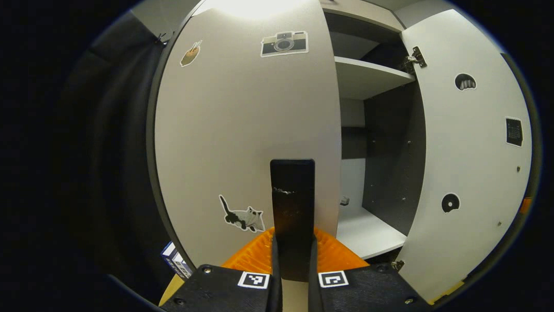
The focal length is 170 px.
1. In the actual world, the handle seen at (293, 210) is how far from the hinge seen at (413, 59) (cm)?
41.0
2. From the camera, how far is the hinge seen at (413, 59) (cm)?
20.5
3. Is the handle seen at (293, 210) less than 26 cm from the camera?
yes
